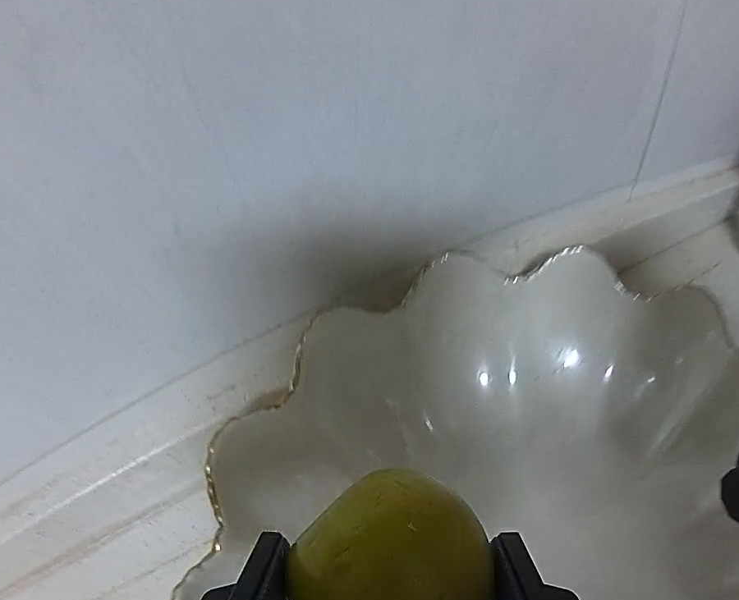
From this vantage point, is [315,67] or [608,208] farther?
[608,208]

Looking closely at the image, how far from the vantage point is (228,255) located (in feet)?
0.582

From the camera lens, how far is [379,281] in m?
0.229

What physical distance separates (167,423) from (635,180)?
0.288m

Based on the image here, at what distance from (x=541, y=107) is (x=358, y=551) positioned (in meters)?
0.190

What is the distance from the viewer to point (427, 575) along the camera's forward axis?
0.083 metres

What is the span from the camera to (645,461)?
0.209 metres

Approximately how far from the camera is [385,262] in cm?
22.3

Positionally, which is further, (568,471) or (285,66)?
(568,471)

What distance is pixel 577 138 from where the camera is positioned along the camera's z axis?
8.82 inches

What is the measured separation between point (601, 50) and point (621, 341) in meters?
0.136

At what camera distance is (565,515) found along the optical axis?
20.2 cm

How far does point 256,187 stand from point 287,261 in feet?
0.124

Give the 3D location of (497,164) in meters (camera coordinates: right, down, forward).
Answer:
(0.055, -0.061, 0.213)

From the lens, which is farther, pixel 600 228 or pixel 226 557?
pixel 600 228

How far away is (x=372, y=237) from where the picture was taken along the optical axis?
8.23 inches

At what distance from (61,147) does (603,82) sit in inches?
8.51

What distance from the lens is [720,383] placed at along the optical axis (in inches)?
7.68

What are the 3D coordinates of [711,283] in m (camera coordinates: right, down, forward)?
(0.240, -0.025, 0.302)

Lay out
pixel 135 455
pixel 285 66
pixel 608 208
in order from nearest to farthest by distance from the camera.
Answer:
pixel 285 66, pixel 135 455, pixel 608 208

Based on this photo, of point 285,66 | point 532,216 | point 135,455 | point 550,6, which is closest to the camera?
point 285,66

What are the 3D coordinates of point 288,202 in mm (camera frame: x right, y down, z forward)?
(-28, -35, 176)

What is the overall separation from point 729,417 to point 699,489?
0.038m
